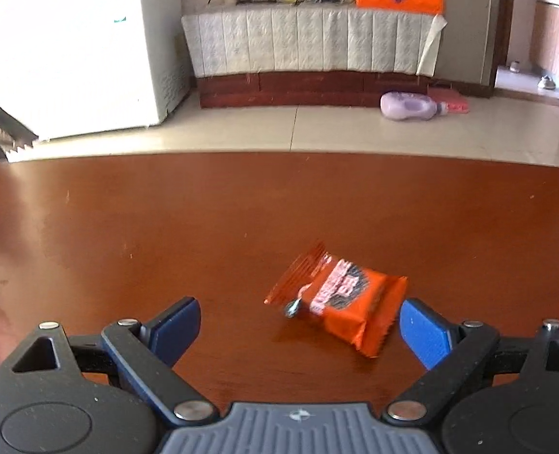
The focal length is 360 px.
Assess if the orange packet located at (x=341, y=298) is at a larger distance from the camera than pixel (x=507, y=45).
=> no
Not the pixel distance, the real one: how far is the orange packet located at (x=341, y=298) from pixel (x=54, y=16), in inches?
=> roughly 71.8 inches
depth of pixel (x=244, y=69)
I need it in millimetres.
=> roughly 1609 millimetres
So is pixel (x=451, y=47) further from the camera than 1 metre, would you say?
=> yes
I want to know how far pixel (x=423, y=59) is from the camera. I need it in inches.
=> roughly 56.0 inches
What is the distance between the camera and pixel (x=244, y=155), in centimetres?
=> roughly 36.4 centimetres
